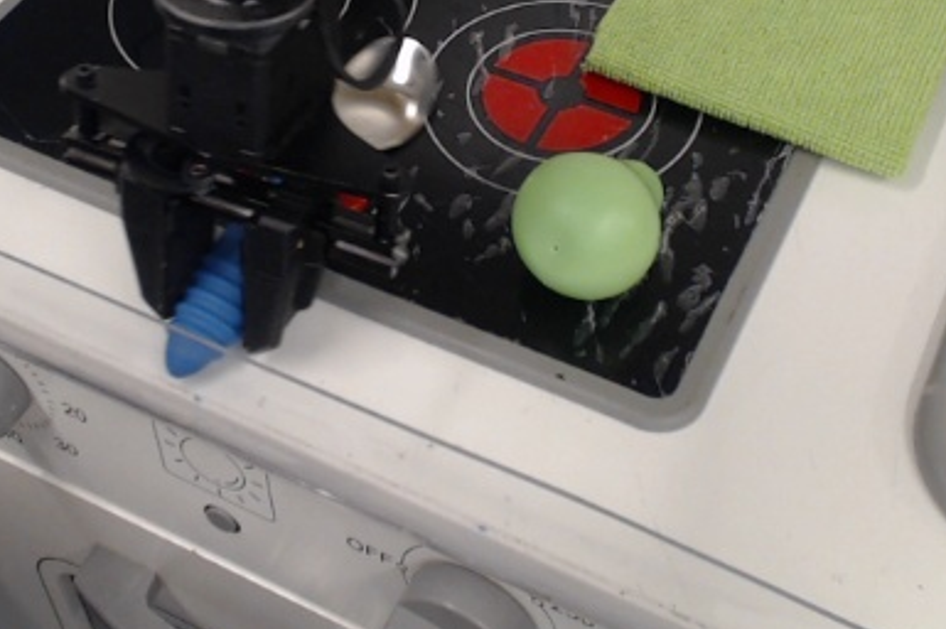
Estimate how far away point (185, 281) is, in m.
0.431
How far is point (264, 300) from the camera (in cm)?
40.4
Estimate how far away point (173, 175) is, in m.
0.405
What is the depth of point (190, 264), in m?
0.431
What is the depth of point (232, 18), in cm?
35.5
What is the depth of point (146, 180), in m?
0.400
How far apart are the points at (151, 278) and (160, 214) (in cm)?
2.6
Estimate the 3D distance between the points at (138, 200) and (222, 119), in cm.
4.1
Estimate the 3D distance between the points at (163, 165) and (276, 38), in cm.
5.9
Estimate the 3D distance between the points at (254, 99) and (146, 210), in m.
0.054
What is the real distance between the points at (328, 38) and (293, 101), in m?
0.021
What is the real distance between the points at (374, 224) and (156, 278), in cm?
7.1
